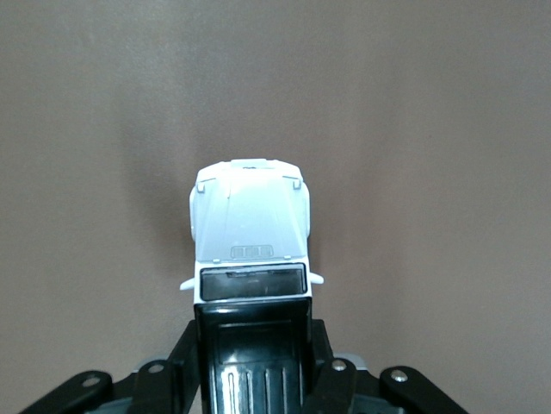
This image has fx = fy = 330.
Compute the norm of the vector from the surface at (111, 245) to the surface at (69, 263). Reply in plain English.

Between the surface at (111, 245) and the surface at (69, 263), the distance is 0.9 inches.

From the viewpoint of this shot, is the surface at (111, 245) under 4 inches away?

no

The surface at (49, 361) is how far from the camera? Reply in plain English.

The camera sees the surface at (49, 361) at a depth of 6.8 inches.

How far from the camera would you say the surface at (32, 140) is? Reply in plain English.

The surface at (32, 140) lies at roughly 6.2 inches from the camera.

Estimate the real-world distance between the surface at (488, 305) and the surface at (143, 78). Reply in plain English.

The distance separating the surface at (488, 305) and the surface at (143, 78) is roughly 9.2 inches.

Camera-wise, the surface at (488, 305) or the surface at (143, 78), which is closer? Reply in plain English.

In the comparison between the surface at (488, 305) and the surface at (143, 78), the closer to the camera is the surface at (143, 78).

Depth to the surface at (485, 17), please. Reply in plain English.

The depth of the surface at (485, 17) is 7.0 inches.

